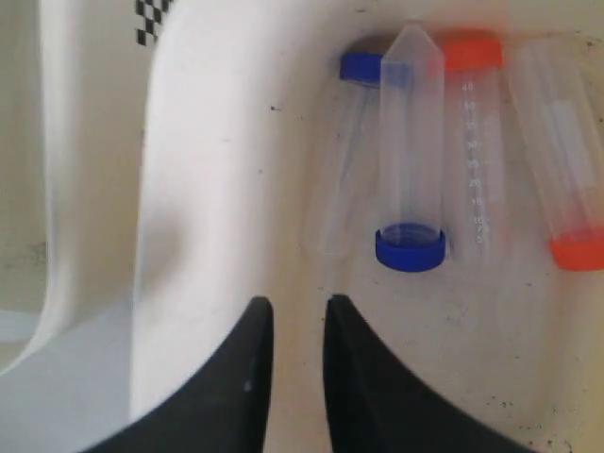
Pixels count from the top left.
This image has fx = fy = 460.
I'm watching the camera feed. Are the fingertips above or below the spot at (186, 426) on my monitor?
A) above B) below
A)
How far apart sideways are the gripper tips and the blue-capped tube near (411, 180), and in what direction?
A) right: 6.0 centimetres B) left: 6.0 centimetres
A)
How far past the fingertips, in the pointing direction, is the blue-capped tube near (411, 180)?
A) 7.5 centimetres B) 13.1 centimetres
B)
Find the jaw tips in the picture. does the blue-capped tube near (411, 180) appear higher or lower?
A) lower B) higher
B)
